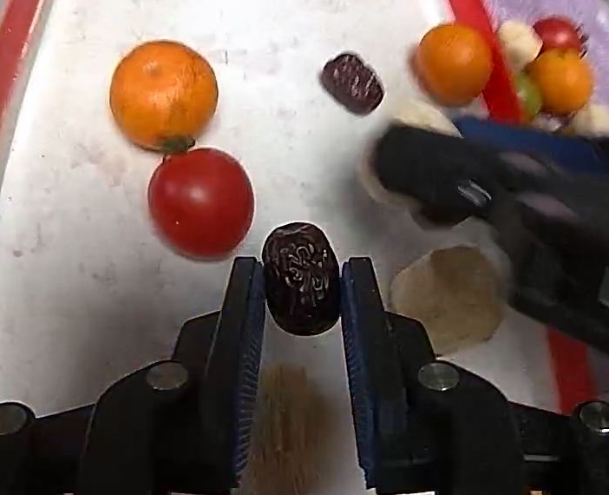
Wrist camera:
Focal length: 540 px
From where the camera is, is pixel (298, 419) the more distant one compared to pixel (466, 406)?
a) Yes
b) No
a)
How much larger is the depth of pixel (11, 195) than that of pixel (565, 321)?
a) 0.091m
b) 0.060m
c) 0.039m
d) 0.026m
a)
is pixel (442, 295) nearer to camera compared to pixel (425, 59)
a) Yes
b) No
a)
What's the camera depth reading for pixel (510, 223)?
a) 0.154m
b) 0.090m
b)
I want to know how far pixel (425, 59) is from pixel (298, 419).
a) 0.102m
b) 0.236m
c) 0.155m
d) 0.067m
c)
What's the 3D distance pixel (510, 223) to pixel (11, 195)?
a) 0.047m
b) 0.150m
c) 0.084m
b)
